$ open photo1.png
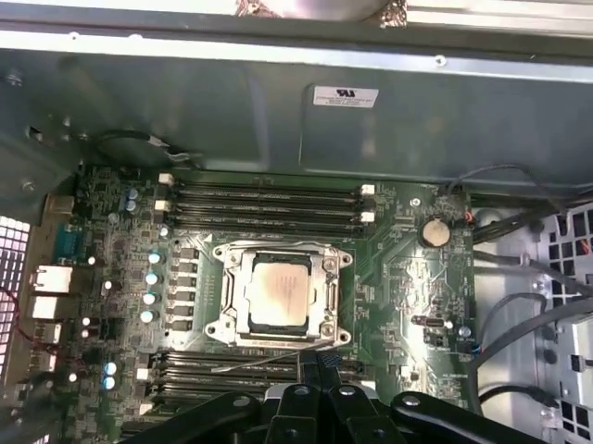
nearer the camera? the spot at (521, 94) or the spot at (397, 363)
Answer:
spot at (521, 94)
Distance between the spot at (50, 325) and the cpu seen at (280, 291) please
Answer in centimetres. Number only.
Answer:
15.8
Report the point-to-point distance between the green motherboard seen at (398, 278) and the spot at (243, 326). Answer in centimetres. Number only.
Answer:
11.9
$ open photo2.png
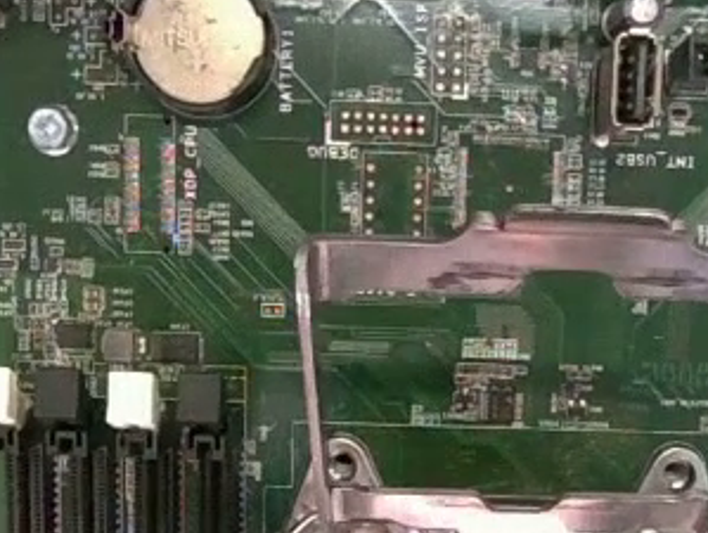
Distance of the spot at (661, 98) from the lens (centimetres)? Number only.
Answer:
15.1
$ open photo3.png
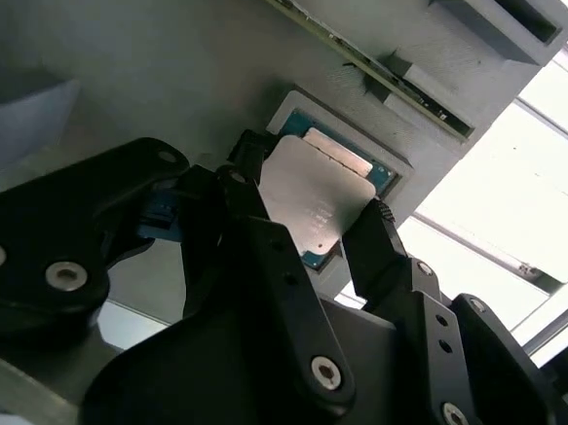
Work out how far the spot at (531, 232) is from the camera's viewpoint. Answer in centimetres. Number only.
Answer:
18.2
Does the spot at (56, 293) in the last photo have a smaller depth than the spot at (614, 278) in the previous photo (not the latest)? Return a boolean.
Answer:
true
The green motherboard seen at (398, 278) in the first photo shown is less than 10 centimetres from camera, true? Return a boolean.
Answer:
false
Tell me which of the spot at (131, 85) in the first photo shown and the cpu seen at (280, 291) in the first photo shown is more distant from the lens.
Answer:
cpu seen at (280, 291) in the first photo shown
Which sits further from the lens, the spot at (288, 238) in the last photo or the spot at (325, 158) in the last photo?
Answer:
spot at (325, 158) in the last photo
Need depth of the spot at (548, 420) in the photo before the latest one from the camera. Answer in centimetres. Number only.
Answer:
15.2
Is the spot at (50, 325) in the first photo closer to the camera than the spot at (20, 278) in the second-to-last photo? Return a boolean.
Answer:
false
